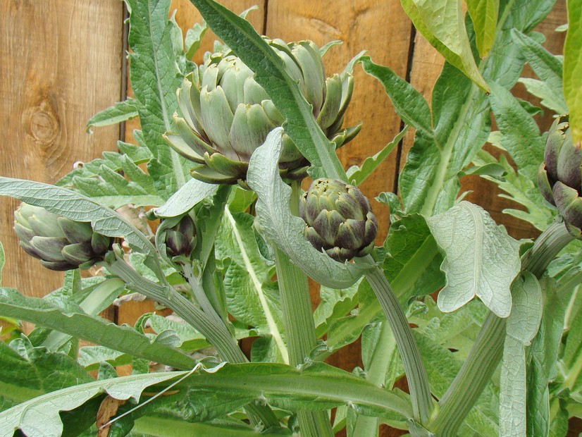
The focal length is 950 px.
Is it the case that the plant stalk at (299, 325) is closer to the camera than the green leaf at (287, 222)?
no

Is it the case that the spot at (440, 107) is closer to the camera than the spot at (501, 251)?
no

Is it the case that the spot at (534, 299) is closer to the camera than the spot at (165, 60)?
yes

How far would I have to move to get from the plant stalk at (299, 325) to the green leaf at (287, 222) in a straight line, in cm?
My estimate is 11.1 cm.

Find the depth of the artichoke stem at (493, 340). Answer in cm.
Maybe 54.9 cm.

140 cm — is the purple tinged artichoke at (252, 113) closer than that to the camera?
yes

